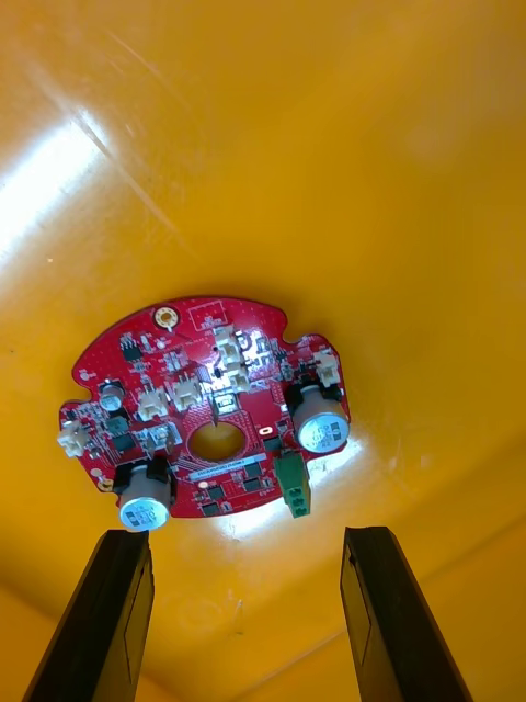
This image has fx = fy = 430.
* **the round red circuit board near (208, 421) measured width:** 93 millimeters.
